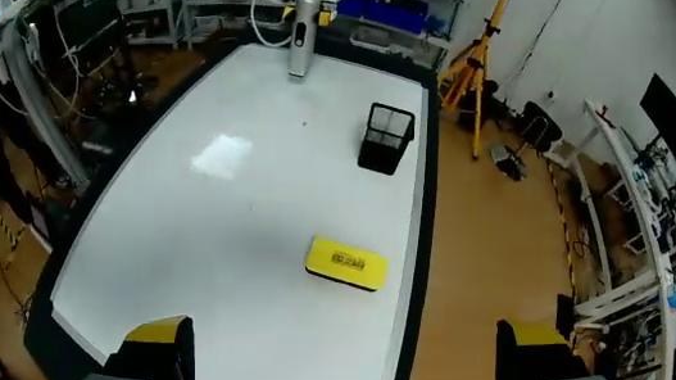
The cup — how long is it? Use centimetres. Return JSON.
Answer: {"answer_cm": 12.3}
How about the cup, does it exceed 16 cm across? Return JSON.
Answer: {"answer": false}
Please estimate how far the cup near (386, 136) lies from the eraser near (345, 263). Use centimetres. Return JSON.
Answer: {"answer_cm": 20.9}
